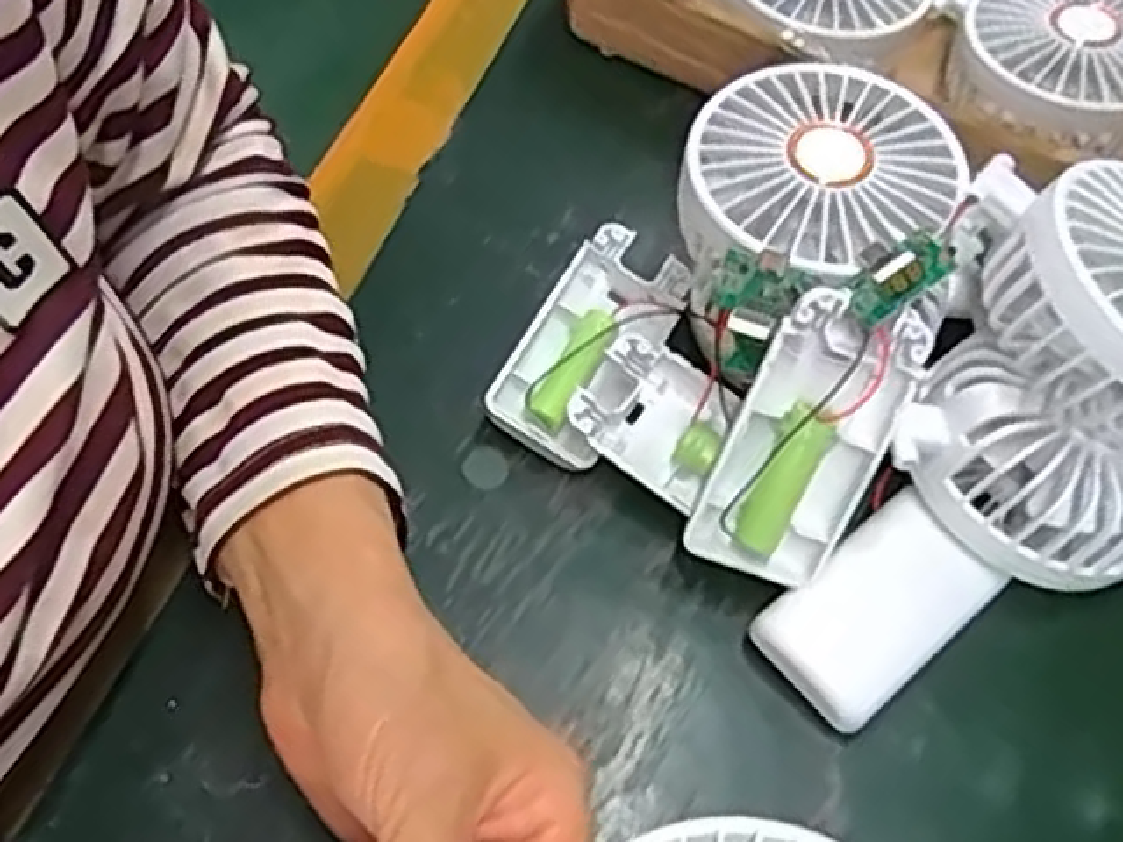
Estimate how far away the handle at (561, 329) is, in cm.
40.7
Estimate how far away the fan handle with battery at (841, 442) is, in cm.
34.6
